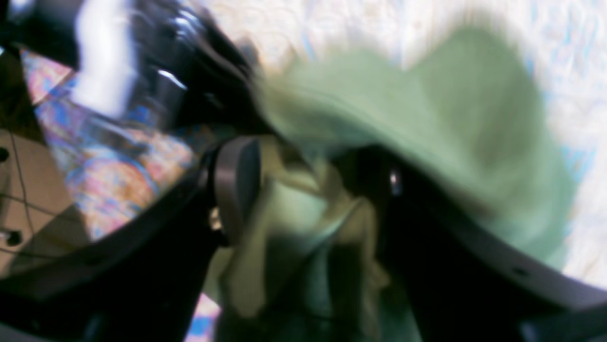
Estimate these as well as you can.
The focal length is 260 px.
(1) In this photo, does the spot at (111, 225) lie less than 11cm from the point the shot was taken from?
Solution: No.
